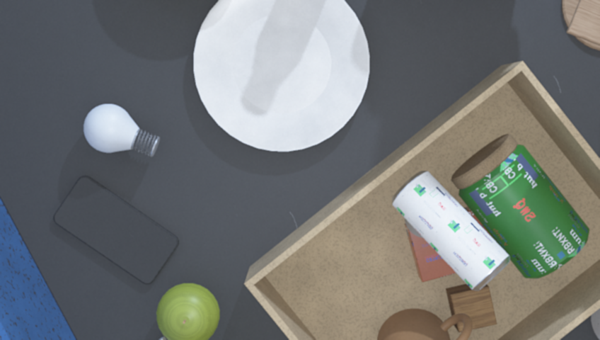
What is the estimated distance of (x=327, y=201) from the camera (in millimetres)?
1231

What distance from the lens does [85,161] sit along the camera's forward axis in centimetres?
122.9

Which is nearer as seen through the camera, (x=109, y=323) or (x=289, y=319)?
(x=289, y=319)

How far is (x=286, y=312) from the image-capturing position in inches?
46.73

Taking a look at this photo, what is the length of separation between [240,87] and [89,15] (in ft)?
0.645

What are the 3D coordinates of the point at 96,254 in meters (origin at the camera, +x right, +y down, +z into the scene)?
(-0.242, 0.101, 1.235)

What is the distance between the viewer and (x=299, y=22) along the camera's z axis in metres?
1.214

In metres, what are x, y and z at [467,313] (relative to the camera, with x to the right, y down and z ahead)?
(0.192, 0.164, 1.190)

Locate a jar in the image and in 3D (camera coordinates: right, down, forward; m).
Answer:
(521, 207), at (0.236, 0.040, 1.106)

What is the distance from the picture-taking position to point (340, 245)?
4.039ft

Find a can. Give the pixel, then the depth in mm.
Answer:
(450, 230), 1087 mm

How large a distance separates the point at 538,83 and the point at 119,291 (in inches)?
21.32

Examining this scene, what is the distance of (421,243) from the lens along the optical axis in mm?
1190

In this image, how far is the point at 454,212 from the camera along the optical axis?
109.4cm

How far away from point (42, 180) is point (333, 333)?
391mm

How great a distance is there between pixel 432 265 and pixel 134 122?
380 mm

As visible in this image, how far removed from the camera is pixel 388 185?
4.024ft
